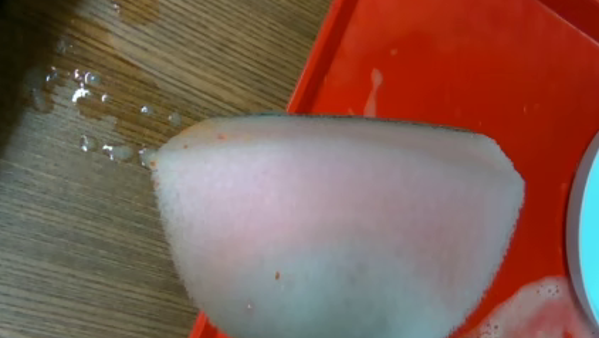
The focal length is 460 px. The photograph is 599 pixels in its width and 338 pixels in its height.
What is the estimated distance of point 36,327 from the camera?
0.645 ft

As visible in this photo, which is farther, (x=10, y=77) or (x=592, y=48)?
(x=592, y=48)

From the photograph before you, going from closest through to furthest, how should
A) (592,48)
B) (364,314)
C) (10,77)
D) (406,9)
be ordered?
1. (364,314)
2. (10,77)
3. (406,9)
4. (592,48)

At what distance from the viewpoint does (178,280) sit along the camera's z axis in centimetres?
21.0

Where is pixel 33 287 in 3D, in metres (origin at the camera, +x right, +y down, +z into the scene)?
(-0.108, 0.048, 0.196)

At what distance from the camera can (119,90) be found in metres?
0.20

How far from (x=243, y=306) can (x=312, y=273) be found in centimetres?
1.3

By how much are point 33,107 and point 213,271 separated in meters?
0.15

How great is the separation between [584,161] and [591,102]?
0.119ft

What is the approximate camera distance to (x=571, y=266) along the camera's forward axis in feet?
0.84

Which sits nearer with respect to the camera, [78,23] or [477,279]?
[477,279]

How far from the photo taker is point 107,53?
0.660 feet

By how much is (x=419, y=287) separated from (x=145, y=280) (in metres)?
0.16

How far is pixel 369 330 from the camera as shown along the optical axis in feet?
0.24

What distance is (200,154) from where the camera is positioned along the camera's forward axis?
0.278 feet

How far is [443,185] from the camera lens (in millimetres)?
79

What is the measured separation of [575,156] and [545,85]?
0.154ft

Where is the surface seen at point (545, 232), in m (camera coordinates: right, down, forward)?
(0.144, 0.037, 0.256)

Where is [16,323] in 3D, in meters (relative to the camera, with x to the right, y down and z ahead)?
(-0.114, 0.062, 0.195)

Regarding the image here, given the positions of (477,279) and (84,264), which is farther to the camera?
(84,264)

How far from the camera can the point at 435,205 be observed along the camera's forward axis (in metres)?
0.08

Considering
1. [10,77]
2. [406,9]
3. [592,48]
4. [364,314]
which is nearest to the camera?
[364,314]

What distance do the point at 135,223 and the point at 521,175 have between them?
203 millimetres
